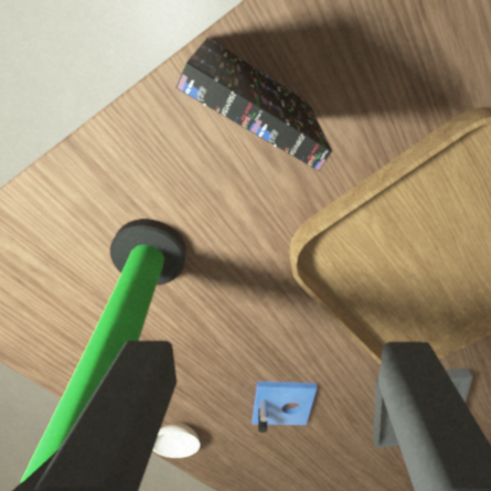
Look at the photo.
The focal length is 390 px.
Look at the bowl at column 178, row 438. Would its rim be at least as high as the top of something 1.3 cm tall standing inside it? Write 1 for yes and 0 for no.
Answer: 1
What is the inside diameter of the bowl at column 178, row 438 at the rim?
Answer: approximately 8.3 cm
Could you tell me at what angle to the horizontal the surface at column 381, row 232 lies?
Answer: approximately 0°
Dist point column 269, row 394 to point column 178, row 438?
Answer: approximately 21.8 cm
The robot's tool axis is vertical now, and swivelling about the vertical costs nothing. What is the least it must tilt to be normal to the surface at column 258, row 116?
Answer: approximately 0°
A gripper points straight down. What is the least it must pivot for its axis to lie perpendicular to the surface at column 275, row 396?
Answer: approximately 0°
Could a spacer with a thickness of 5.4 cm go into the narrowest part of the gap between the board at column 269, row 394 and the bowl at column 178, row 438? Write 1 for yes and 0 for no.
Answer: 1
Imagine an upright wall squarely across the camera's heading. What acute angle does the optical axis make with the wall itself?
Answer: approximately 33°
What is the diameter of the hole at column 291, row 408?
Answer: approximately 3.6 cm
